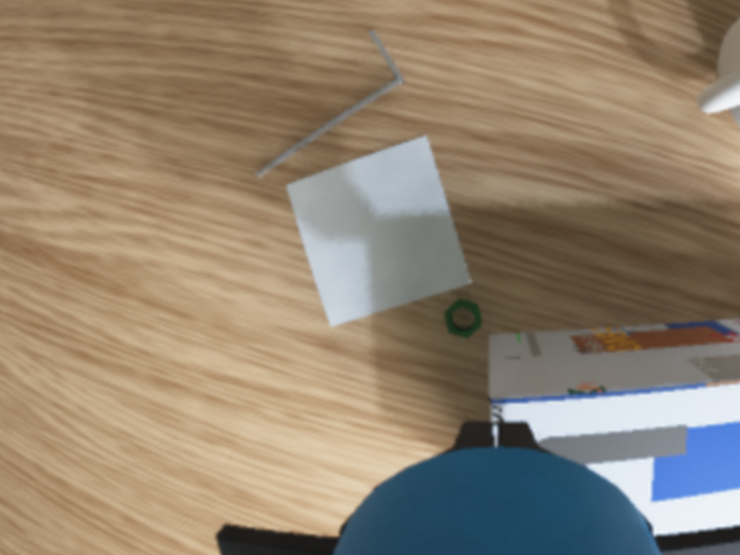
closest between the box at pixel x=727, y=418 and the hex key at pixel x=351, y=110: the box
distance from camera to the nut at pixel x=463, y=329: 0.245 meters
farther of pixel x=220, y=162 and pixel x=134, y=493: pixel x=134, y=493
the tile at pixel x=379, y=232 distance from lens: 0.252 meters
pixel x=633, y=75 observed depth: 0.219 meters
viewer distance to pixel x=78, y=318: 0.302 meters
